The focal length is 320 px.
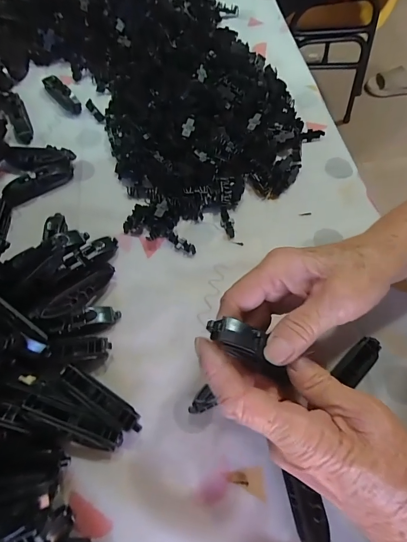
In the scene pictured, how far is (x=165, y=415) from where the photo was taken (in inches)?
10.35

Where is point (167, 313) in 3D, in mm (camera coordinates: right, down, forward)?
(-33, 39, 296)

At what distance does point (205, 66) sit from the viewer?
16.14 inches

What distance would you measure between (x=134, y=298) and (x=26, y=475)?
153 millimetres

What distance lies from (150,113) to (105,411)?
0.324 m

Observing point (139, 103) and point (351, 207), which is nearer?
point (351, 207)

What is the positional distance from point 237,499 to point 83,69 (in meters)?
0.525

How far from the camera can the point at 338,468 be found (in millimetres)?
161

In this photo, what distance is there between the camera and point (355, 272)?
0.197m

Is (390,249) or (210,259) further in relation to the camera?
(210,259)

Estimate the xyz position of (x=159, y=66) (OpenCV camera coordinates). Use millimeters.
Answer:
(-56, -259, 405)

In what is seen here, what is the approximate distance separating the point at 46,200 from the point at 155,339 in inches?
7.92

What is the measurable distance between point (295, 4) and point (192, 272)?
0.994 m

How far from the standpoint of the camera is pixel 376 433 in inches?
6.52

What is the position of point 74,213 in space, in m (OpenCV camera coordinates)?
(-0.140, -0.063, 0.348)

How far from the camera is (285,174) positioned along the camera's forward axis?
363 millimetres

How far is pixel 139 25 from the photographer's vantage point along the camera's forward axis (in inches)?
16.35

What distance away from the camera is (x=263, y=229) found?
34.1 centimetres

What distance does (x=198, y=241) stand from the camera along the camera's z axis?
335 mm

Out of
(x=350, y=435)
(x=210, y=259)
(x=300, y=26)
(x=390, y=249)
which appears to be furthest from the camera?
(x=300, y=26)

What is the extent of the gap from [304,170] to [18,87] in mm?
387

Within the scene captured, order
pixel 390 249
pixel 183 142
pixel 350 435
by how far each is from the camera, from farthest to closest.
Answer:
pixel 183 142
pixel 390 249
pixel 350 435
